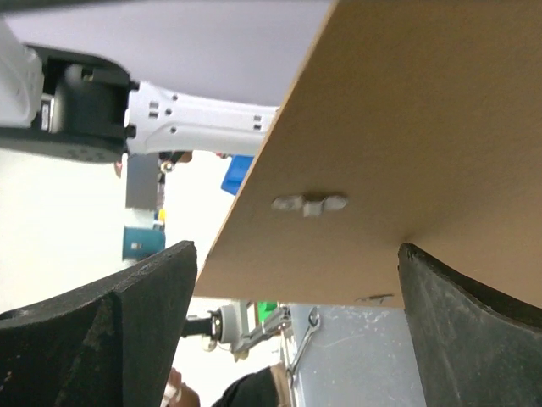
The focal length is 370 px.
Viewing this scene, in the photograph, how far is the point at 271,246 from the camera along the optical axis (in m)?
0.15

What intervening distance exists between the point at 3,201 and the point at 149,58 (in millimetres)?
2647

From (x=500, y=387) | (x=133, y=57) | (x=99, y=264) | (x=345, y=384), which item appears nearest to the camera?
(x=500, y=387)

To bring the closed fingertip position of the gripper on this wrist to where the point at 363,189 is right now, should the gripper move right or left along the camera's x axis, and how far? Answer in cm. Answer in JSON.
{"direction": "right", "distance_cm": 1.9}

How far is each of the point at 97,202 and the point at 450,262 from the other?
3.02 m

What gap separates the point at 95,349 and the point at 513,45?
0.11 meters

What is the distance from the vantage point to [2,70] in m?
0.28

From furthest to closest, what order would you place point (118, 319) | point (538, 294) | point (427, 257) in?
point (538, 294), point (427, 257), point (118, 319)

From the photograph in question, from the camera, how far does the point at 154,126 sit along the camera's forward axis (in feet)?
1.25

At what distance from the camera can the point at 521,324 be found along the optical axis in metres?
0.06

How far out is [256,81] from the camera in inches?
30.18

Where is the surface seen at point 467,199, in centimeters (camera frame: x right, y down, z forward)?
(6.9, -0.1, 12.1)

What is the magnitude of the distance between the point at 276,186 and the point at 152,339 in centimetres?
5.7

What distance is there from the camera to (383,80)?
3.05 inches

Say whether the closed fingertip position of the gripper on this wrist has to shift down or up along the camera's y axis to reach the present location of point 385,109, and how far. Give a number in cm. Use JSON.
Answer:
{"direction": "up", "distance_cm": 4.0}

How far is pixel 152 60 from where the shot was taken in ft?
2.30

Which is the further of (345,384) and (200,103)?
(345,384)

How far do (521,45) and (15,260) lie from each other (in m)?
3.15

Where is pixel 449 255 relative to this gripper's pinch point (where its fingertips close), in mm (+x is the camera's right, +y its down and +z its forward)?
(70, 6, 9)

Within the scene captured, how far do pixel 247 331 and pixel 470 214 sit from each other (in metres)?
0.99

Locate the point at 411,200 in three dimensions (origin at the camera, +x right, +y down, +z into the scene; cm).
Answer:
(4.8, -0.1, 12.1)

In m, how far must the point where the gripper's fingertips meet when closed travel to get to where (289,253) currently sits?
0.005

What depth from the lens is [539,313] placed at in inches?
2.78

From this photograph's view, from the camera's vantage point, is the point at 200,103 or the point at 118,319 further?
the point at 200,103

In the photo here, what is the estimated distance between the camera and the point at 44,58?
35.0cm

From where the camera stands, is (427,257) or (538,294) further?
(538,294)

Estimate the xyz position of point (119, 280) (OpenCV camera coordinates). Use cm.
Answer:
(-4.0, 2.1, 10.3)
